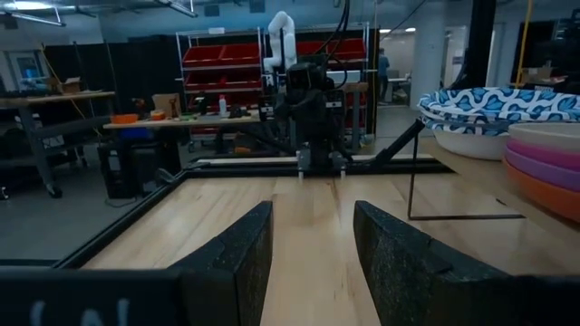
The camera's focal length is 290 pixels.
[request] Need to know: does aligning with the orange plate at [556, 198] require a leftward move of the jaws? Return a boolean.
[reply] False
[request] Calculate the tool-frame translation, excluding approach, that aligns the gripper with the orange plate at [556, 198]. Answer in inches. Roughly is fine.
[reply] right: 6, down: 1
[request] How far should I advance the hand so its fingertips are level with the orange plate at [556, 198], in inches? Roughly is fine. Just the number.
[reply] 3
